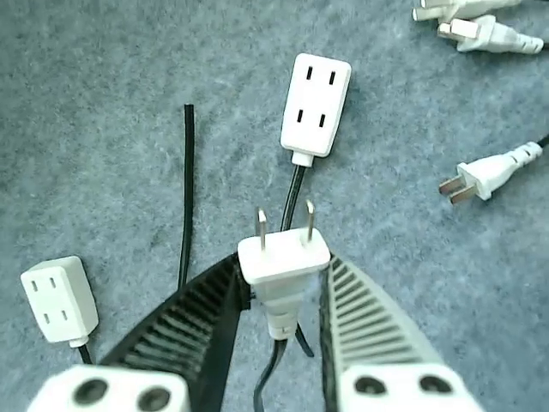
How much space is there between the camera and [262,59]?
0.718ft

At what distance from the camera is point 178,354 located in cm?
8.5

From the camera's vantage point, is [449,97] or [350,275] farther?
[449,97]

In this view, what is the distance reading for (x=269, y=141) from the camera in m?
0.23

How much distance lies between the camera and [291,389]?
0.25 meters

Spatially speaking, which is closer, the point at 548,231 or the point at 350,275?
the point at 350,275

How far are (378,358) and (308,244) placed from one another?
38mm

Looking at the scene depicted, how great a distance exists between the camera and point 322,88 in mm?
202

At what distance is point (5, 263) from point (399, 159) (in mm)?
256

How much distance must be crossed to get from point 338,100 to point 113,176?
0.14 meters

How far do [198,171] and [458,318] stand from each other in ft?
0.58

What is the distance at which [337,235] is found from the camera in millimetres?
232

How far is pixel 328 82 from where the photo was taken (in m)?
0.20

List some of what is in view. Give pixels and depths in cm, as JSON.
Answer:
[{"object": "white two-prong plug", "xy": [283, 252], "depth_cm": 11.1}, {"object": "white outlet socket", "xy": [316, 104], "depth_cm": 20.3}]

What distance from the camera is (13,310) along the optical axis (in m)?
0.26

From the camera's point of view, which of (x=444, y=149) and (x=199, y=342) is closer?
(x=199, y=342)

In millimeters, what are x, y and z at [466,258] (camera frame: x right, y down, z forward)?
(112, 30, 227)

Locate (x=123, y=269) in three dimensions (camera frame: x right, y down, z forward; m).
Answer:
(-0.096, 0.040, 0.246)
